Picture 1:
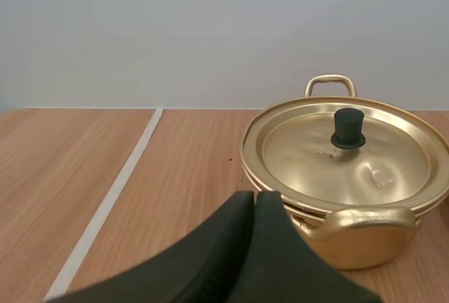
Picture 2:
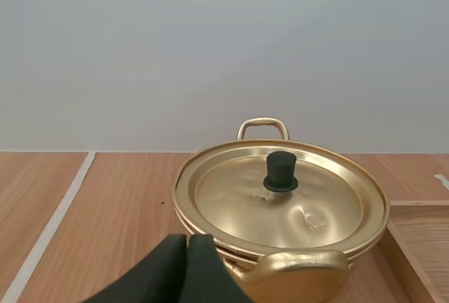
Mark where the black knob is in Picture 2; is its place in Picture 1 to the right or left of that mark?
right
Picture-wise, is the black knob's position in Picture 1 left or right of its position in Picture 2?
right
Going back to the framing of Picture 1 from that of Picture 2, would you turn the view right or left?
left
